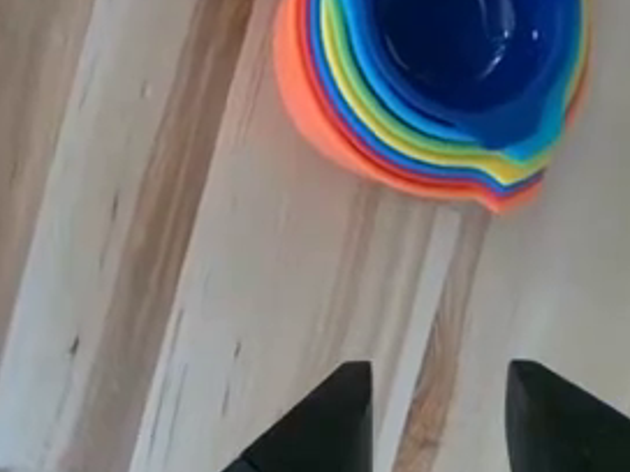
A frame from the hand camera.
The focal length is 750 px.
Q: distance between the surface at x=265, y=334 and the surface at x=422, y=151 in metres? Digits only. 0.092
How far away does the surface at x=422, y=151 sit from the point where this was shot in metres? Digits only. 0.187
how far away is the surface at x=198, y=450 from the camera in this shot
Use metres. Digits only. 0.247
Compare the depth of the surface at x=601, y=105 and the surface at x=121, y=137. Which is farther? surface at x=601, y=105
